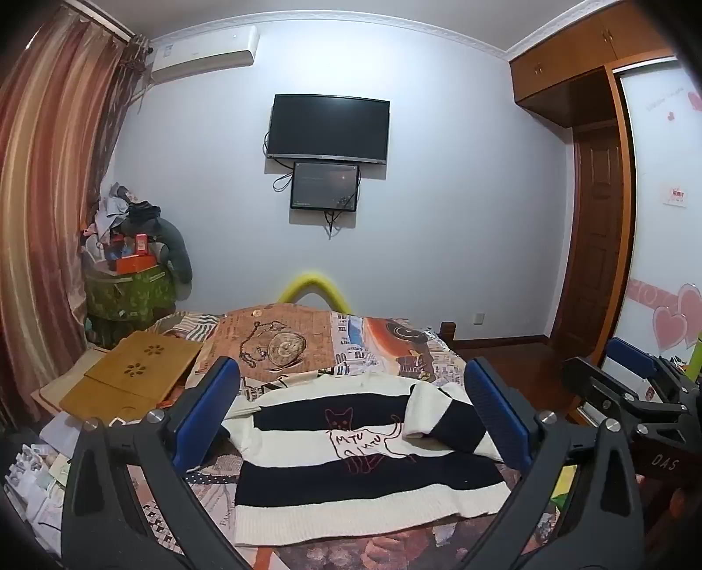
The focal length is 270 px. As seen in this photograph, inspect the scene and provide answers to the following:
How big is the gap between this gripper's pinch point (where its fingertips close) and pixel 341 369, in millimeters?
583

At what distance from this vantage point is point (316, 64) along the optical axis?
1.350m

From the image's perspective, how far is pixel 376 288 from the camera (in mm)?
1780

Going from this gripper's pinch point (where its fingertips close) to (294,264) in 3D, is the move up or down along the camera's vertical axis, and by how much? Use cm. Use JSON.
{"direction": "up", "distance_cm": 15.5}

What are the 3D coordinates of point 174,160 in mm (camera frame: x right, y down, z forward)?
(-1212, -839, 1416)

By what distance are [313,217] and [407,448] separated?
57.05 inches

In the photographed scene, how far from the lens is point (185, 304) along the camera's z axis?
166.9 cm

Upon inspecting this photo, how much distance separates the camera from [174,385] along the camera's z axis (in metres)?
0.610

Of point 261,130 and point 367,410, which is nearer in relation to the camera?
point 367,410

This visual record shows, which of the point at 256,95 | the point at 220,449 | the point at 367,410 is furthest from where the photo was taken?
the point at 256,95

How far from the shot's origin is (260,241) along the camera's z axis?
1.629 meters

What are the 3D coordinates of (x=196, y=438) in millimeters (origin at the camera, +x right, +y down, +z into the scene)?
(-54, 54, 71)

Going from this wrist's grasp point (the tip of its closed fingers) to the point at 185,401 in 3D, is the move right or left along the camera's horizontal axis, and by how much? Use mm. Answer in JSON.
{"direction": "left", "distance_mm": 60}

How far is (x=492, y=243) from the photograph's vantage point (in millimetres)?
1786

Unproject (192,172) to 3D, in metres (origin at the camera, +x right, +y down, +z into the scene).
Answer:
(-1.056, -0.738, 1.459)

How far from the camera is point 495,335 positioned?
200.2cm

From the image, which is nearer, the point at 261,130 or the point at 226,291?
the point at 261,130

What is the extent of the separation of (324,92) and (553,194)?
77.54 inches

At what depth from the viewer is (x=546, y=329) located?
6.690ft

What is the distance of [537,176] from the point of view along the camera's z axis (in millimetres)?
1678

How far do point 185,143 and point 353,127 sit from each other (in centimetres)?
114.4

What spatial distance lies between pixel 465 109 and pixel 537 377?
199.3cm

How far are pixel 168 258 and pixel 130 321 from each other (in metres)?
0.480

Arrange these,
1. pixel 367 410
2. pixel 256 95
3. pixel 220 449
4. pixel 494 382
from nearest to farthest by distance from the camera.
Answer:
pixel 494 382 → pixel 220 449 → pixel 367 410 → pixel 256 95

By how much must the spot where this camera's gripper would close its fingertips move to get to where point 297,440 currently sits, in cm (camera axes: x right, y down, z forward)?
(-9.4, 24.1, 27.7)

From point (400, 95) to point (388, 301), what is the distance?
1414mm
